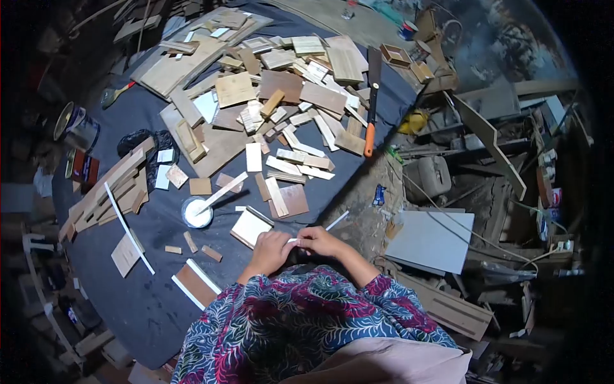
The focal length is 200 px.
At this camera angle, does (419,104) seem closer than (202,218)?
No

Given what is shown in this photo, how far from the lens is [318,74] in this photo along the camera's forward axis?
2.031ft

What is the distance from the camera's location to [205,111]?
22.35 inches

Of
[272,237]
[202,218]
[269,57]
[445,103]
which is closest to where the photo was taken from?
[272,237]

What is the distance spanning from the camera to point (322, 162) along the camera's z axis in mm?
613

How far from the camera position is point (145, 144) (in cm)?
52.5

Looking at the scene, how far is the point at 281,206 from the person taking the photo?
56.8 centimetres

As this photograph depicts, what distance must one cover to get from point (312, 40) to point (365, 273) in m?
0.85

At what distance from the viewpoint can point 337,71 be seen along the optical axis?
618mm

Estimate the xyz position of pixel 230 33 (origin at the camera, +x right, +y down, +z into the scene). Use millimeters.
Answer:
(-322, -743, 637)

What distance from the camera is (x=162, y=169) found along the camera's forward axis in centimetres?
53.1

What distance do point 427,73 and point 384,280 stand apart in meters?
1.20

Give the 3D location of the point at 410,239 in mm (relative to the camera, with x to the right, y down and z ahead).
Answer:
(773, 316, 1187)

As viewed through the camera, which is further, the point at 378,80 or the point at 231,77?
the point at 378,80

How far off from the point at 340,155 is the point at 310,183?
14.9cm

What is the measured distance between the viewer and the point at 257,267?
400 millimetres

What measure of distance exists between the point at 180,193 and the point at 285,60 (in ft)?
1.94

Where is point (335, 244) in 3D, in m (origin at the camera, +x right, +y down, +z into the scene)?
(0.078, 0.112, 0.421)

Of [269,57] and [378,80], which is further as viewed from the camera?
[378,80]

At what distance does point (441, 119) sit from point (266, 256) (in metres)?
2.01

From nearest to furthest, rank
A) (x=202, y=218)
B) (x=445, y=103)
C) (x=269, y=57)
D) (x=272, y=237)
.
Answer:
(x=272, y=237) < (x=202, y=218) < (x=269, y=57) < (x=445, y=103)

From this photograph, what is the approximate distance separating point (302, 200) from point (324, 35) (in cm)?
75.2

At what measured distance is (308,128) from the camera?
64.2 centimetres
